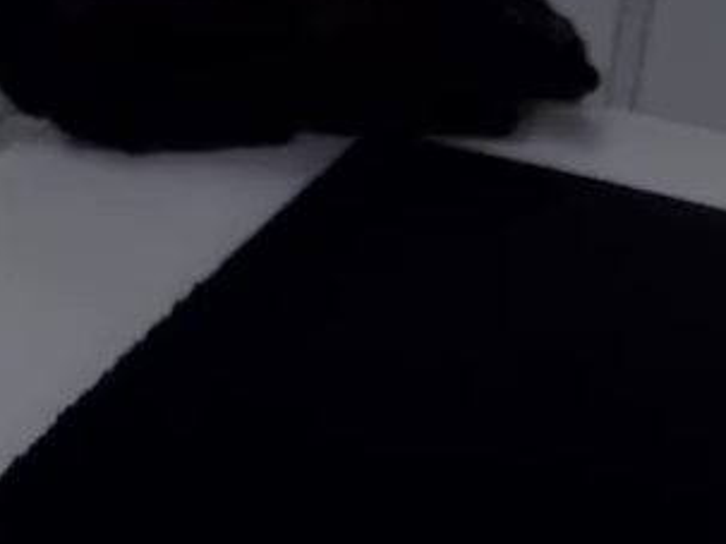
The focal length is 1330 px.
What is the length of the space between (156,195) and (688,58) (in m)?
2.92

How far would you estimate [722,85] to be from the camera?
348.7 cm

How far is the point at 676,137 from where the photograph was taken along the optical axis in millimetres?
1074

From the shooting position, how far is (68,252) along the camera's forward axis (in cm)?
71.5

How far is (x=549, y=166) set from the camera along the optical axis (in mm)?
951

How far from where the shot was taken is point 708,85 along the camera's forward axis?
11.477 feet

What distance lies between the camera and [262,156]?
892 mm

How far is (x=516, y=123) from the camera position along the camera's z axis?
1.01m

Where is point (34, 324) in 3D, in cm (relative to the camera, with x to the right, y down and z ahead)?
(-16.1, 2.5, 63.2)

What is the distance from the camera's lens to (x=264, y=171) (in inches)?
34.09

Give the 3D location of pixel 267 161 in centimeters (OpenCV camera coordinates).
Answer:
(-6.4, -7.4, 88.6)

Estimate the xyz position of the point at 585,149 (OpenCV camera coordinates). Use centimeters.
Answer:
(17.1, -9.5, 100.3)

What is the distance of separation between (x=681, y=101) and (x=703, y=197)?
271.6cm

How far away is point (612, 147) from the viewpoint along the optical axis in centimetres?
101.3
